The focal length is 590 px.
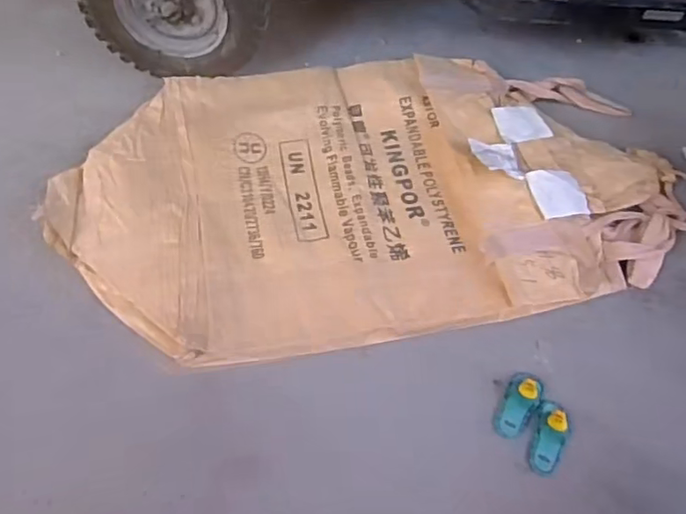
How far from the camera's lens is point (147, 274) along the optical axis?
1.579m

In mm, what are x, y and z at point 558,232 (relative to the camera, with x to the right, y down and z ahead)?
(603, -71, 1687)

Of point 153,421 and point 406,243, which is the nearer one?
point 153,421

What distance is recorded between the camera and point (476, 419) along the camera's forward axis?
1456 mm

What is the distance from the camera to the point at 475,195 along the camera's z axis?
5.597ft

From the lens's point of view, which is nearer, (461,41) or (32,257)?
(32,257)

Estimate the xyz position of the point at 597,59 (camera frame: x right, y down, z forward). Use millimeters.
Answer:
(944, -739, 2222)

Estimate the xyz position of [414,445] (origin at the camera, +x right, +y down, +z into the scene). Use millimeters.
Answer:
(165, 439, 1403)

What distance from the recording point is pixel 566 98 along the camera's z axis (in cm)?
202.3

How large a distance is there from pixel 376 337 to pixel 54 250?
90.3cm

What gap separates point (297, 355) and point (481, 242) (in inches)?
24.03

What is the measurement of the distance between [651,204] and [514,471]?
3.095ft

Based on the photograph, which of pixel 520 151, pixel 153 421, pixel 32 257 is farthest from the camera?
pixel 520 151

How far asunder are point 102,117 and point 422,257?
1.324m

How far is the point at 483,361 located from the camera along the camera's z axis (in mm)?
1509

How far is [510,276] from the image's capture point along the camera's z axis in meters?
1.602

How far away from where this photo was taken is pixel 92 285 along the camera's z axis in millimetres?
1566

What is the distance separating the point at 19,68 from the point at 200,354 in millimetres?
1429

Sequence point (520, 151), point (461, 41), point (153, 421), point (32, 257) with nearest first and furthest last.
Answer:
point (153, 421) < point (32, 257) < point (520, 151) < point (461, 41)

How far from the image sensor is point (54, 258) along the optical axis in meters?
1.583

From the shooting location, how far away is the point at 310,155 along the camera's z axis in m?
1.835

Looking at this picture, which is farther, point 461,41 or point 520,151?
point 461,41

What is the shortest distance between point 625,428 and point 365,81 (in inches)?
51.03
